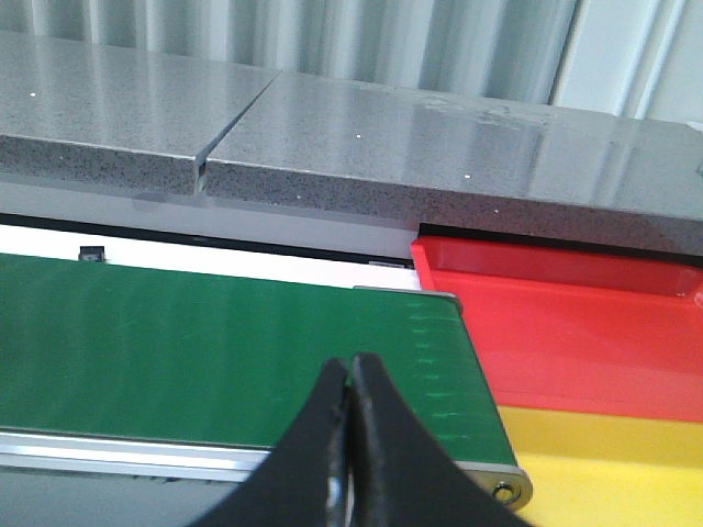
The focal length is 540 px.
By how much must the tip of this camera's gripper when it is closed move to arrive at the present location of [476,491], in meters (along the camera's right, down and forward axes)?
(0.013, -0.002, -0.049)

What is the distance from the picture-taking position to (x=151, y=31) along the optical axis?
1041 mm

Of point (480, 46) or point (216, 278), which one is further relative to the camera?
point (480, 46)

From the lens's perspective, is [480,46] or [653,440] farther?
[480,46]

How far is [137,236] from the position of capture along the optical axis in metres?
0.563

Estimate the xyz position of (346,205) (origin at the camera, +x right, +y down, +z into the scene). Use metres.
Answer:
(-0.001, -0.044, 0.530)

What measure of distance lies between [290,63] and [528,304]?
735 millimetres

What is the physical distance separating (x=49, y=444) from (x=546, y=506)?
0.861ft

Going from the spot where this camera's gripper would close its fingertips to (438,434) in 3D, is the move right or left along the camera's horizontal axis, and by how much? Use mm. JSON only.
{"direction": "right", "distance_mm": 41}

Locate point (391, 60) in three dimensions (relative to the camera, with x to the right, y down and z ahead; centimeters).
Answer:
(8.4, -36.8, 105.4)

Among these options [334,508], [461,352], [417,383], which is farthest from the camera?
[461,352]

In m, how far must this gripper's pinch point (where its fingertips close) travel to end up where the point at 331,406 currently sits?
0.028

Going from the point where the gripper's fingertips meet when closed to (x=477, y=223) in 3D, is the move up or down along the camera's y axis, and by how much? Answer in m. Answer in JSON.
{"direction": "up", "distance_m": 0.059}

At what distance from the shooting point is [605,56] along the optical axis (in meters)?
1.011

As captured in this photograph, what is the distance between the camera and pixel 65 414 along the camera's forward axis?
248 mm

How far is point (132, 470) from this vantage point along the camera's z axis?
243mm

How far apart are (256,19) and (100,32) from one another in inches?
11.79

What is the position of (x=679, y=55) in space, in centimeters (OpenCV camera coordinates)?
(61.0, -35.9, 100.3)

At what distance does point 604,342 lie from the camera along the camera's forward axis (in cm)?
48.3

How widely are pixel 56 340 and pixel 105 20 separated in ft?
3.102

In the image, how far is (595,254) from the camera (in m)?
0.560

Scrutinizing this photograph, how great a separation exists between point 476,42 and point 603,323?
2.271ft

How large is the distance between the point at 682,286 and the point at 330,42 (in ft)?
2.474

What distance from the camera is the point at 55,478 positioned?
0.244 metres

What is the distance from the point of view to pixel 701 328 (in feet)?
1.732

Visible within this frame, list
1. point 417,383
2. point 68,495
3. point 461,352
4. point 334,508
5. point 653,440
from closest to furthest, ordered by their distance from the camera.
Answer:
point 334,508, point 68,495, point 417,383, point 461,352, point 653,440
